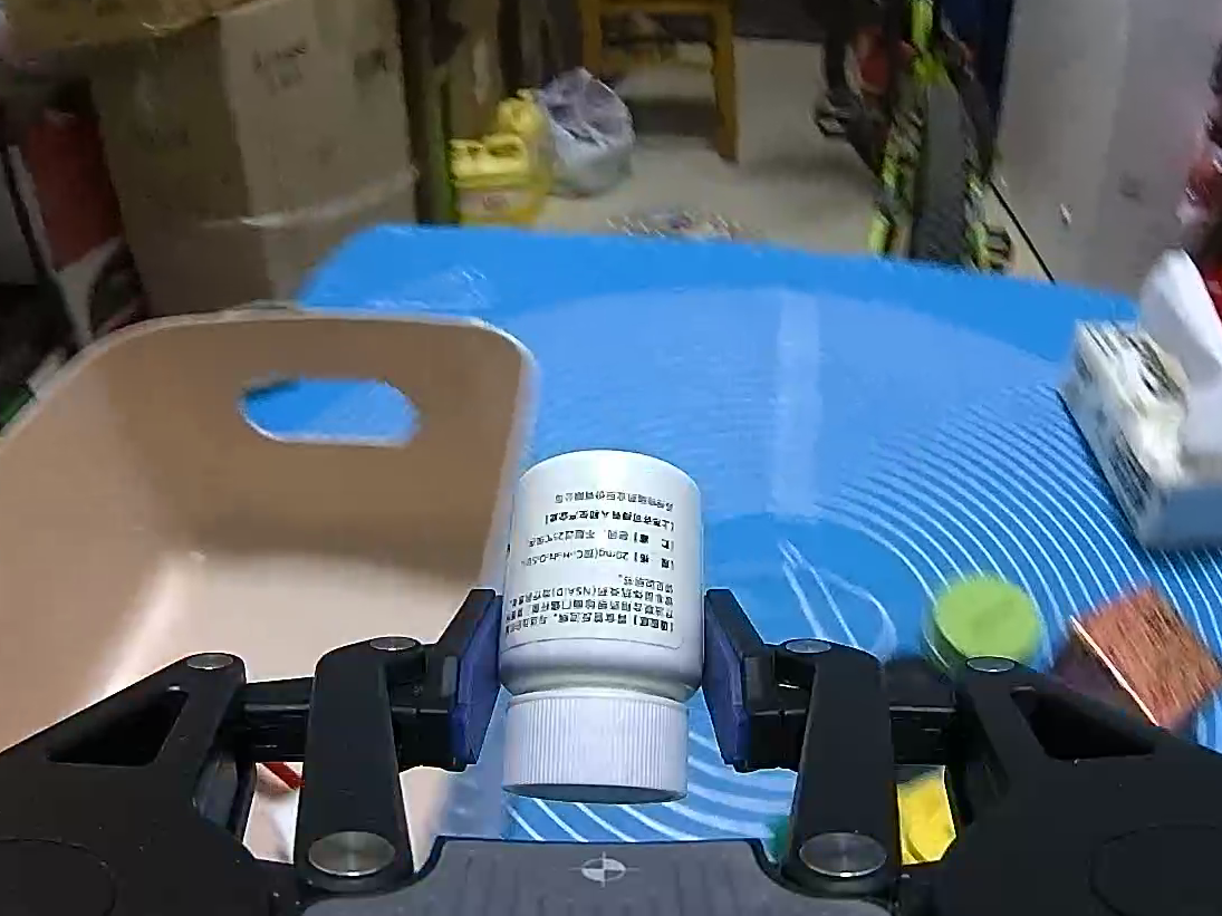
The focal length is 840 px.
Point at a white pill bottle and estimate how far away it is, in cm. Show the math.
Pixel: (604, 587)
Edges: (501, 624), (703, 628)
Size in pixels = √((703 - 501)² + (628 - 624)²) = 202 px
Actual size ≈ 3.0 cm
Distance = focal length · actual size / size in pixels = 840 · 3.0 / 202 = 12.5 cm
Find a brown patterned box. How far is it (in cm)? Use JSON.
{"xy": [1145, 671], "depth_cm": 25.8}
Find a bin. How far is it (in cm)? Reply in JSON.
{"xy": [163, 509], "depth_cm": 35.4}
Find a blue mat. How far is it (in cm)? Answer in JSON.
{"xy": [888, 397], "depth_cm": 46.0}
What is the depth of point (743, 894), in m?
0.053
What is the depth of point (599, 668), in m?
0.115
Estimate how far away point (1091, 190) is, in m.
1.308
